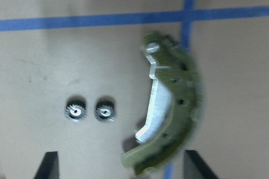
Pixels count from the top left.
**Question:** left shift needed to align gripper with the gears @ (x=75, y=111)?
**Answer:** Yes.

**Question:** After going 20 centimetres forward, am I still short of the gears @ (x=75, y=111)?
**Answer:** No.

